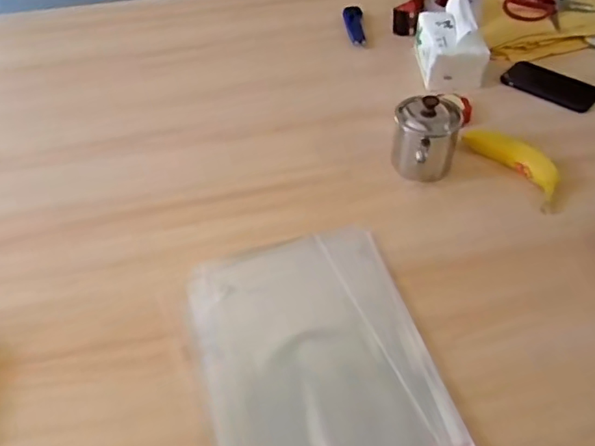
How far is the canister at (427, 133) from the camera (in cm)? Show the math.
Opposite edges: (427, 94), (427, 183)
True span ~ 12.3 cm
Span in the image = 183 - 94 = 89 px
Focal length ~ 530 px
Distance from the camera = focal length * true span / span in the image = 530 * 12.3 / 89 = 73.2 cm
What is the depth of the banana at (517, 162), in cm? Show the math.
Opposite edges: (464, 130), (555, 197)
True span ~ 16.1 cm
Span in the image = sqrt((555 - 464)**2 + (197 - 130)**2) = 113 px
Distance from the camera = focal length * true span / span in the image = 530 * 16.1 / 113 = 75.5 cm
